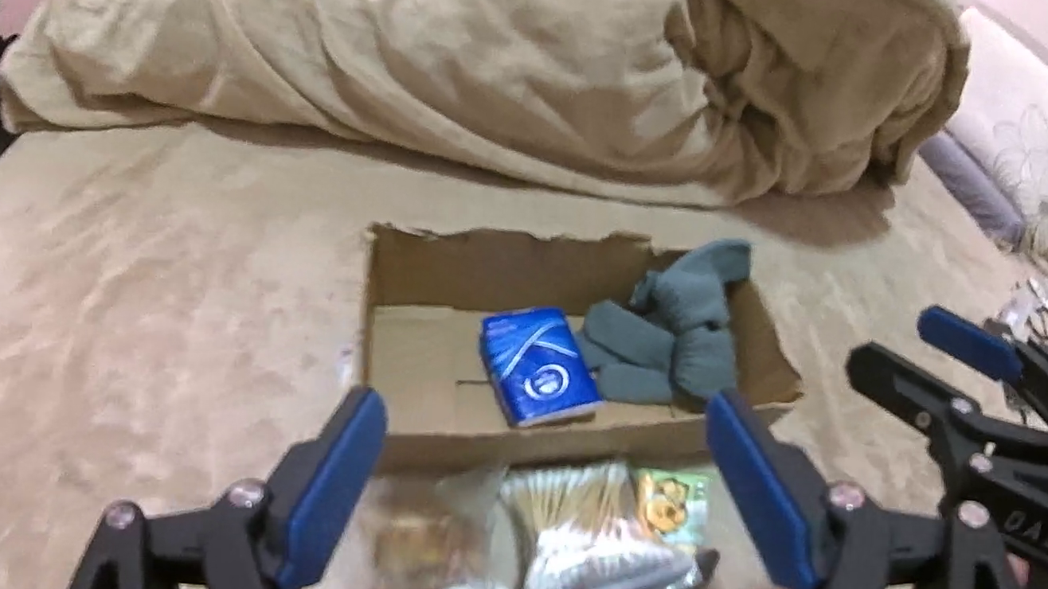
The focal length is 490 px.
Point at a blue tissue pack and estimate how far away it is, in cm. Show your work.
Pixel: (538, 375)
Edges: (492, 384), (577, 347)
Size in the image = sqrt((577 - 492)^2 + (384 - 347)^2) = 93 px
Real size: about 5.7 cm
Distance = focal length * real size / size in the image = 490 * 5.7 / 93 = 30.0 cm
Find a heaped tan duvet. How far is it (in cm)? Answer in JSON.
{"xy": [614, 37], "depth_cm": 38.0}
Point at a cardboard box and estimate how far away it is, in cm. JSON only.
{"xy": [432, 289], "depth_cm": 30.4}
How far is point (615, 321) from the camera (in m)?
0.32
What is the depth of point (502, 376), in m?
0.28
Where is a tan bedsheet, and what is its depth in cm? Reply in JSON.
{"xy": [136, 314], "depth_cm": 25.4}
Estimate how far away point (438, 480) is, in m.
0.22
